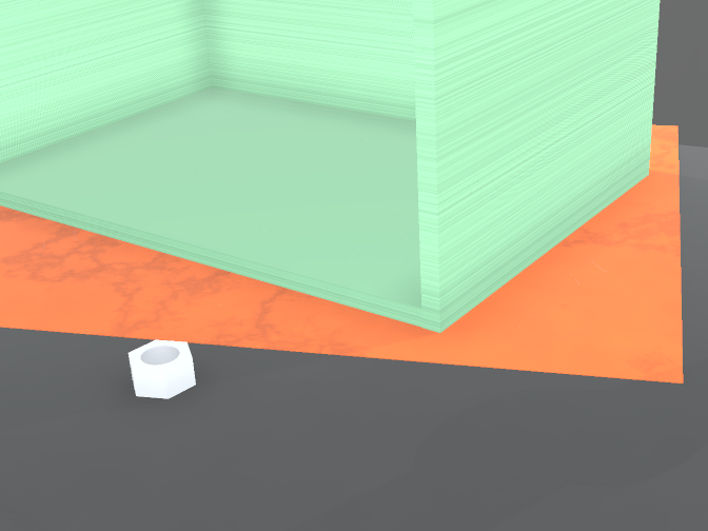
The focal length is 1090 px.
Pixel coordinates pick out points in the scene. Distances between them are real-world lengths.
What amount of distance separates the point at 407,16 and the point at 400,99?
7.4cm

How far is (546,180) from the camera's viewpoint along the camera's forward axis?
0.70 m

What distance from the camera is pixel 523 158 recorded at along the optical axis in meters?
0.67

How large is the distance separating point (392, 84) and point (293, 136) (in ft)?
0.33

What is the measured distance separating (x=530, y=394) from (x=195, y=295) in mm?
234

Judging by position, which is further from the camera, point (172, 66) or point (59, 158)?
point (172, 66)

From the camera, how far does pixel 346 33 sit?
3.176 ft

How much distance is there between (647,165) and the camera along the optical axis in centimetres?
83.6

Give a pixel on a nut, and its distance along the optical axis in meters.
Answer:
(161, 369), 0.573 meters

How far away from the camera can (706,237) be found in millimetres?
731

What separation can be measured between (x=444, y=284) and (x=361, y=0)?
406mm

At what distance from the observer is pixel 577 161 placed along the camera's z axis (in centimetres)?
73.1

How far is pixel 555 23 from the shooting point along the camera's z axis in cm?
66.3

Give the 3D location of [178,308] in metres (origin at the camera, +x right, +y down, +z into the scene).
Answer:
(-0.108, 0.026, 0.675)

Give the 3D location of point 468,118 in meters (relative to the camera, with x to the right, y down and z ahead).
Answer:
(0.063, -0.081, 0.602)

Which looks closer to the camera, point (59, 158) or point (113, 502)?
point (113, 502)

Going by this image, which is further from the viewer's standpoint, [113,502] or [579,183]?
[579,183]

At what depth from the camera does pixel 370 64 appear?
3.165 feet
